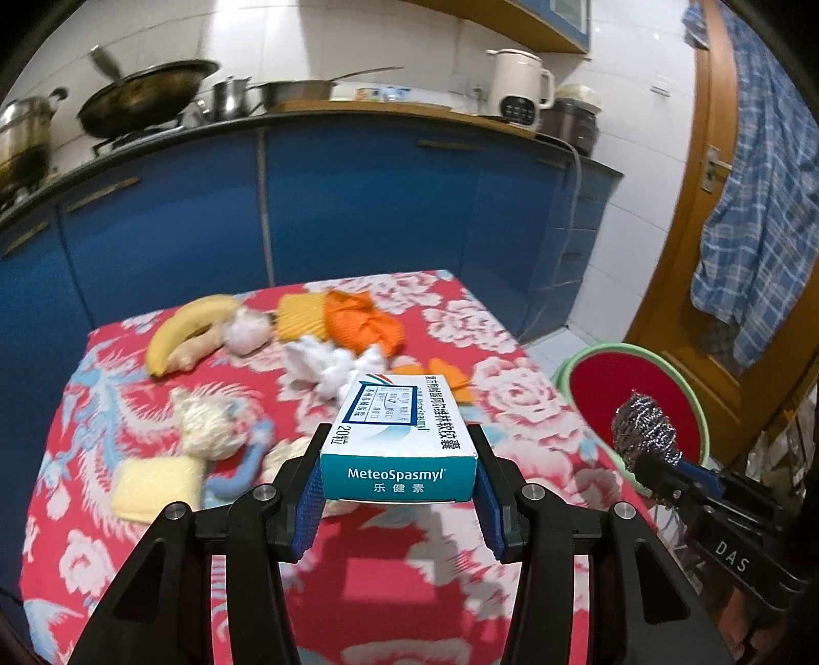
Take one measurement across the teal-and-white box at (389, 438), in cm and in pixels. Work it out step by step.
True size ≈ 4.7 cm
Edge pixels: (327, 437), (471, 440)
Apparent size = √((471 − 327)² + (440 − 437)²) = 144 px
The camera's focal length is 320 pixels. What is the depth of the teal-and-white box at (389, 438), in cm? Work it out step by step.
Depth = focal length × true size ÷ apparent size = 320 × 4.7 ÷ 144 = 10.4 cm
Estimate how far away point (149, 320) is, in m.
0.336
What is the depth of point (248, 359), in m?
0.296
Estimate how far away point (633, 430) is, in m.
0.151
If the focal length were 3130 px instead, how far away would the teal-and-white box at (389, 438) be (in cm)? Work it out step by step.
Depth = focal length × true size ÷ apparent size = 3130 × 4.7 ÷ 144 = 102.2 cm
